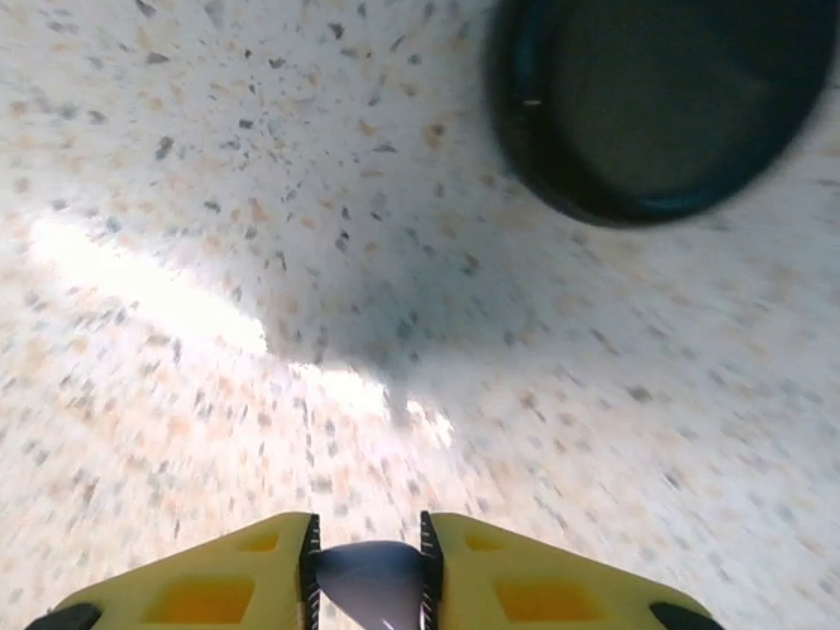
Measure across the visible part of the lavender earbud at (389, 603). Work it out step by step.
Physical span ~ 1.3 cm
Opposite edges: (334, 603), (423, 603)
Span in pixels = 423 - 334 = 89 px
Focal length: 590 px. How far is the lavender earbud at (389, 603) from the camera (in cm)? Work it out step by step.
Depth = focal length * physical span / span in pixels = 590 * 1.3 / 89 = 8.6 cm
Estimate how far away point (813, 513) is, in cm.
13.2
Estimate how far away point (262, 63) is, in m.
0.097
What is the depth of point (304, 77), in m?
0.098
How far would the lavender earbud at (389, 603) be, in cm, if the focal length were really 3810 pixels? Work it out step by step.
Depth = focal length * physical span / span in pixels = 3810 * 1.3 / 89 = 55.7 cm
